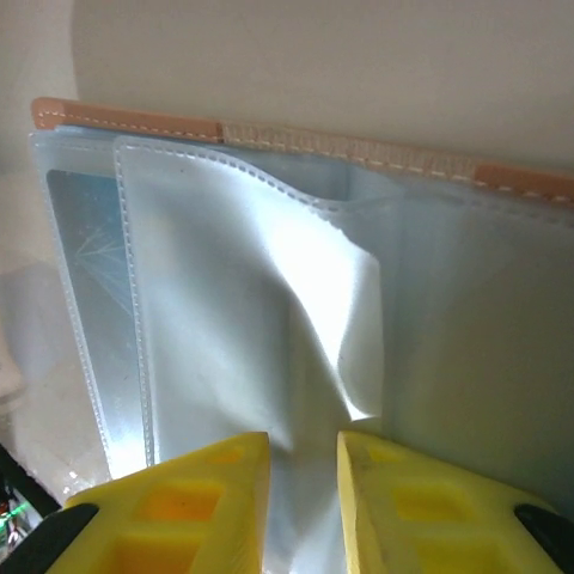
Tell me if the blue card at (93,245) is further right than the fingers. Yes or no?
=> no
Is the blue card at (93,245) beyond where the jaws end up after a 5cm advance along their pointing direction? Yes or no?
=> no
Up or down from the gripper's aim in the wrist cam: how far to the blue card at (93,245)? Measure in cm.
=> up: 3.3cm
